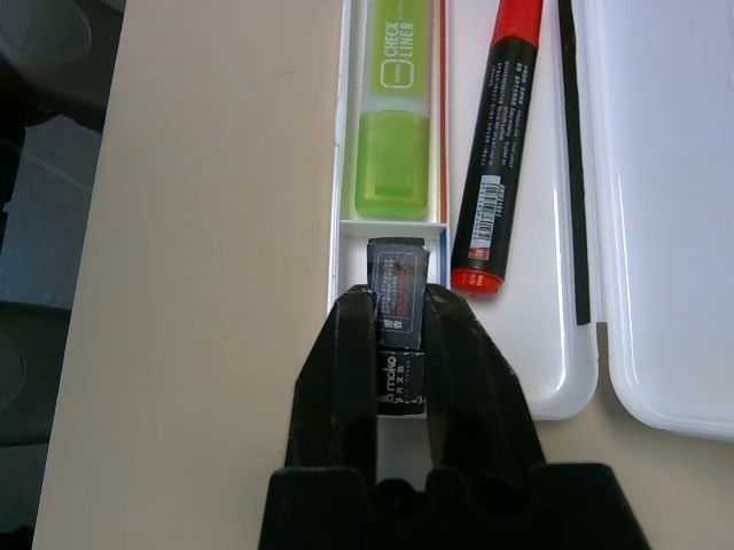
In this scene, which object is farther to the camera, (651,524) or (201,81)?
(201,81)

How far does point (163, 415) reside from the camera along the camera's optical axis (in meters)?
0.145

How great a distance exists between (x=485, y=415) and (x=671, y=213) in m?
0.103

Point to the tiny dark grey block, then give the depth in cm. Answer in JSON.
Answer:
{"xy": [398, 276], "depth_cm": 11.4}

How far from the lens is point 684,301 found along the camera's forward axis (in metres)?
0.130

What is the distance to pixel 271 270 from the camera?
0.509 feet

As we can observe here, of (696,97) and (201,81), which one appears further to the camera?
(201,81)

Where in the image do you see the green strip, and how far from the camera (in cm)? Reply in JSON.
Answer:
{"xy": [396, 138], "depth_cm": 15.5}

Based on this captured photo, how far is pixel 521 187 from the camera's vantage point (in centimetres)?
16.1

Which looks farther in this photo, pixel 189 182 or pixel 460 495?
pixel 189 182

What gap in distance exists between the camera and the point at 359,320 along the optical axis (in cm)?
10.1

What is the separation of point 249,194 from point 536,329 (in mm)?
109

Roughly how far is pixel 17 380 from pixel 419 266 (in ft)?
0.958

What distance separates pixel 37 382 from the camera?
0.938ft

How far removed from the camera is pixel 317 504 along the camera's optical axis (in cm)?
6.1

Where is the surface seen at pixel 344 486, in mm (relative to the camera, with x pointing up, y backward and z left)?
(-29, -63, 2)

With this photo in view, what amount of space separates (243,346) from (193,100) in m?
0.094

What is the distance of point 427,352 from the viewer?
11.2cm

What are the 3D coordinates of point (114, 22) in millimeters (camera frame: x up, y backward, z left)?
(197, -348, 191)
